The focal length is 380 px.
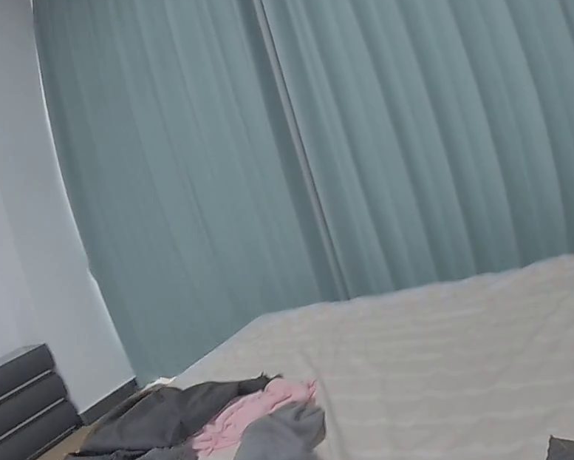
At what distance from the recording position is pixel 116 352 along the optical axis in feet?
7.804

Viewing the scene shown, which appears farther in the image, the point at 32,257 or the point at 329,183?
the point at 32,257

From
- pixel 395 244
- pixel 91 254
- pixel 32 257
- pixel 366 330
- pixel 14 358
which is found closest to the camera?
pixel 366 330

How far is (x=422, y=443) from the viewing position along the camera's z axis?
1.618 feet

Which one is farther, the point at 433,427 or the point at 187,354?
the point at 187,354

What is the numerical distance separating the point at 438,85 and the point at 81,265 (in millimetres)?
2266

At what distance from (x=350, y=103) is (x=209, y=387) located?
47.82 inches

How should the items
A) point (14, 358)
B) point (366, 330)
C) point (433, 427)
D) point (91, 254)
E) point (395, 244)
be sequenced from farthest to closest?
point (91, 254)
point (14, 358)
point (395, 244)
point (366, 330)
point (433, 427)

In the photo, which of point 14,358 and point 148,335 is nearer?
point 14,358

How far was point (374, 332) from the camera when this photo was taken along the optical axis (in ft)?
3.318

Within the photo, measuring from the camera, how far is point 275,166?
170.7 centimetres

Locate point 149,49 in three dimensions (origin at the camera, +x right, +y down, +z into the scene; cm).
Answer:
(-74.5, -94.9, 193.0)

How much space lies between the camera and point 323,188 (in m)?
1.637

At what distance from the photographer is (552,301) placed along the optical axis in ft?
2.487

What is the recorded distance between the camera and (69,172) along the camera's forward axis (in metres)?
2.334

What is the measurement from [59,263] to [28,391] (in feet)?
2.522

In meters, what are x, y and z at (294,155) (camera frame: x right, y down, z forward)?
(0.028, -0.321, 1.663)

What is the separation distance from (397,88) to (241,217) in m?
0.914

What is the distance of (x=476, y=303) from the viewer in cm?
93.5

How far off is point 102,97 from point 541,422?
2455mm

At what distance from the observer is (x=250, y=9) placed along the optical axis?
1.641 meters

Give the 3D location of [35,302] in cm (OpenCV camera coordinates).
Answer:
(-148.4, 39.2, 206.1)

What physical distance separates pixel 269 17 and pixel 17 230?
1802 mm
